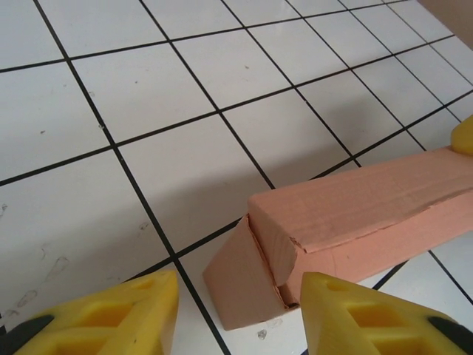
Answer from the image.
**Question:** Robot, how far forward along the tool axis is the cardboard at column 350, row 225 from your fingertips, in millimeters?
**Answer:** 22 millimeters

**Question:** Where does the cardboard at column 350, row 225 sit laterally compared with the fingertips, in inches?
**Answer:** 1.7 inches to the right

